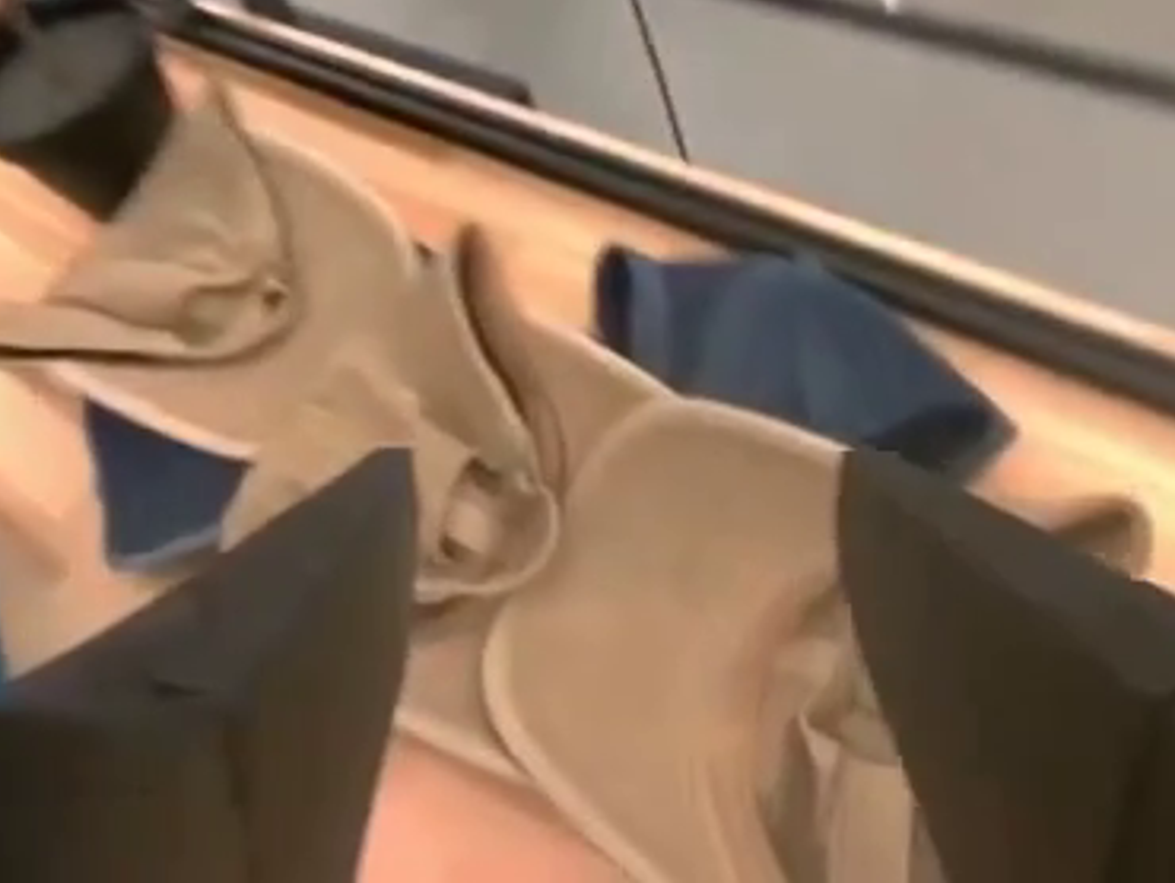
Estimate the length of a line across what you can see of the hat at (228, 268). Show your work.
Physical size ~ 15.6 cm
Endpoints: (102, 405), (326, 163)
Apparent size = sqrt((326 - 102)**2 + (405 - 163)**2) = 330 px
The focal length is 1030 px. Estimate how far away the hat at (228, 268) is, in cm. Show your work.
Distance from the camera = focal length * physical size / apparent size = 1030 * 15.6 / 330 = 48.7 cm
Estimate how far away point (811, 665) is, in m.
0.365
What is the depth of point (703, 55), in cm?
182.9
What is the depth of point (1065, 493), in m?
0.422
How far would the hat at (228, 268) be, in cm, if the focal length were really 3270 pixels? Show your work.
Distance from the camera = focal length * physical size / apparent size = 3270 * 15.6 / 330 = 154.6 cm
